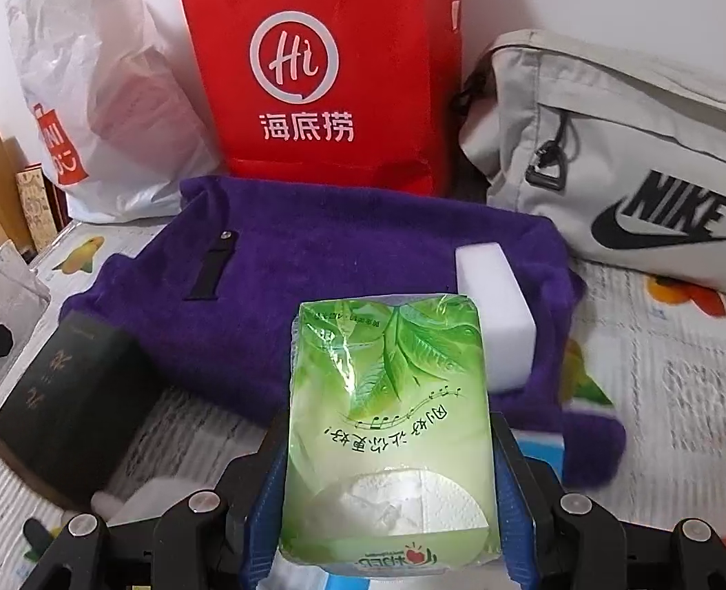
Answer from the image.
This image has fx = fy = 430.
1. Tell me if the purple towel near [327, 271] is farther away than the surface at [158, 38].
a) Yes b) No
b
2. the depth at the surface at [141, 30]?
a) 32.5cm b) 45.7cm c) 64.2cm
a
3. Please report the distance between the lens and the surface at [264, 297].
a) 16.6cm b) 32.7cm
b
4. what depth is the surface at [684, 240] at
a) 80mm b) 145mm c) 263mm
c
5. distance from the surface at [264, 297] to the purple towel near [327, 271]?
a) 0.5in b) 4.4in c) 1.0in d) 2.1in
d
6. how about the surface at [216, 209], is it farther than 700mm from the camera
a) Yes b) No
b
